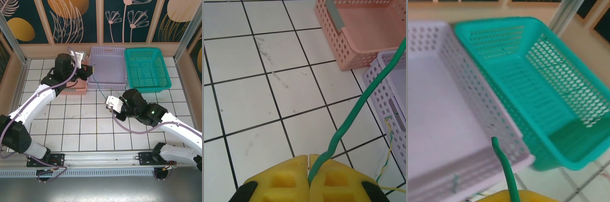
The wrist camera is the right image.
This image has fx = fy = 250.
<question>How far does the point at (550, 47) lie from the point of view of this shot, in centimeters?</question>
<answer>61.5 centimeters</answer>
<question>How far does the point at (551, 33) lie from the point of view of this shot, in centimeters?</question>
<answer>60.8 centimeters</answer>
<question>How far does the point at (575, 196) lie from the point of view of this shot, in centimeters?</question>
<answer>46.0 centimeters</answer>
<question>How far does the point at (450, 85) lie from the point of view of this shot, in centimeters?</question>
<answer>50.8 centimeters</answer>
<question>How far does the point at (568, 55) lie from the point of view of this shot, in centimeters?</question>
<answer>58.8 centimeters</answer>
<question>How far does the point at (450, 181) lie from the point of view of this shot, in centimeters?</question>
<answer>38.3 centimeters</answer>
